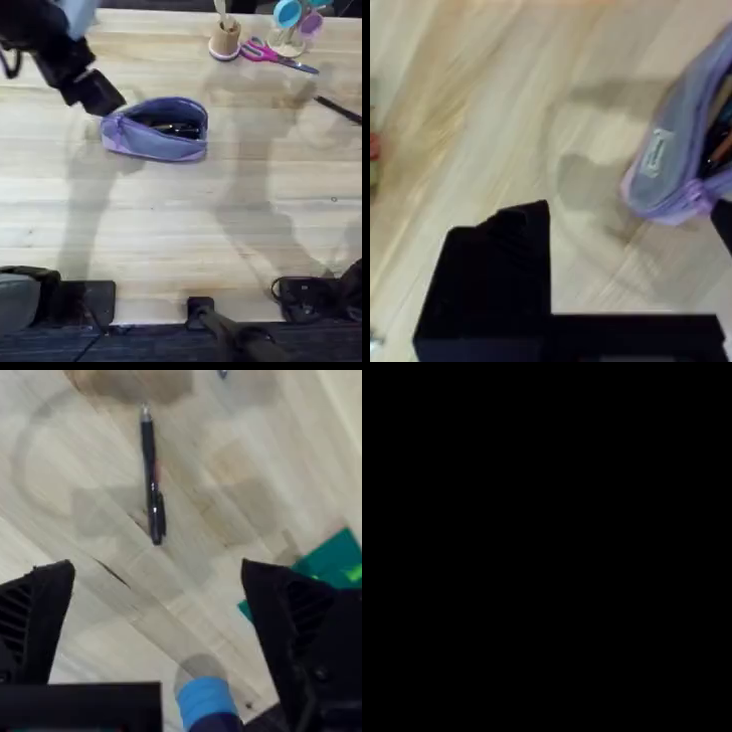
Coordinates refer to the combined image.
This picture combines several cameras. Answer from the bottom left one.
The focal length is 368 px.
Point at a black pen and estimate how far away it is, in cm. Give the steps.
Pixel: (151, 476)
Opposite edges: (146, 404), (158, 545)
Span in the image = sqrt((158 - 146)**2 + (545 - 404)**2) = 142 px
Real span ~ 13.9 cm
Depth = focal length * real span / span in the image = 368 * 13.9 / 142 = 36.0 cm
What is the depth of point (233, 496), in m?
0.39
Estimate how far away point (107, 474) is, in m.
0.36
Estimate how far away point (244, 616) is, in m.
0.46
